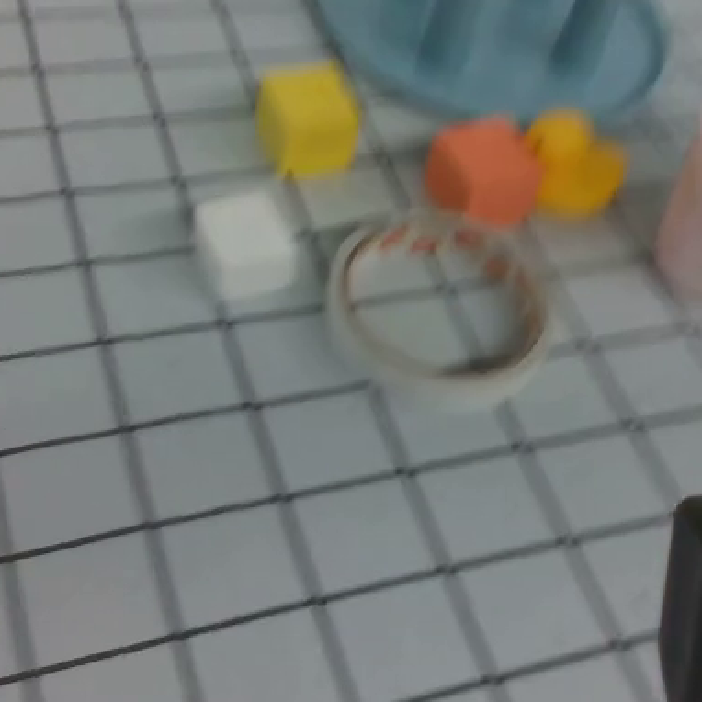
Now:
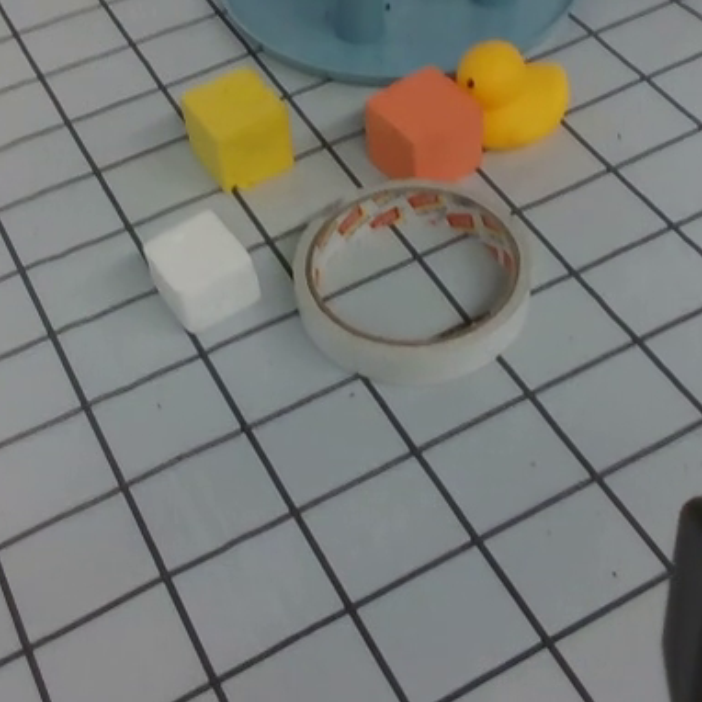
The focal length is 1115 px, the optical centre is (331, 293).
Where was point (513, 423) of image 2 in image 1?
[498, 471]
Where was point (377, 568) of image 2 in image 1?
[349, 571]
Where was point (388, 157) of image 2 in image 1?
[445, 188]
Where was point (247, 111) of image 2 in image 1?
[325, 106]
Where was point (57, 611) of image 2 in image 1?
[35, 529]
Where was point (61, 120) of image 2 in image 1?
[134, 57]
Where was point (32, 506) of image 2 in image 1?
[31, 422]
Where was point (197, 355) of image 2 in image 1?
[217, 323]
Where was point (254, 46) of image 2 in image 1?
[339, 42]
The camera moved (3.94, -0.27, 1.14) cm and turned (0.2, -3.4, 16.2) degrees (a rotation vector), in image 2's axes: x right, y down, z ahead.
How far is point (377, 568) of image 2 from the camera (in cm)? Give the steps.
Match in image 1: (349, 571)
Lens distortion: small
Without the rotation = (349, 571) rotated by (-0.2, 3.4, -16.2) degrees = (492, 551)
Parallax in x = 492 - 377 = 115 px
Pixels from centre = 492 - 331 = 161 px
Depth = (focal length * move right - pixels from centre * move ahead) / parallax = (1115 * 3.94 - 161 * 1.14) / 115 = (4393.1 - 183.54) / 115 = 4209.56 / 115 = 36.6 cm
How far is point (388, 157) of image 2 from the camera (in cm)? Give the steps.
Match in image 1: (445, 188)
Lens distortion: small
Without the rotation = (445, 188) rotated by (-0.2, 3.4, -16.2) degrees = (478, 154)
Parallax in x = 478 - 388 = 90 px
Pixels from centre = 478 - 331 = 147 px
Depth = (focal length * move right - pixels from centre * move ahead) / parallax = (1115 * 3.94 - 147 * 1.14) / 90 = (4393.1 - 167.58) / 90 = 4225.52 / 90 = 47.0 cm
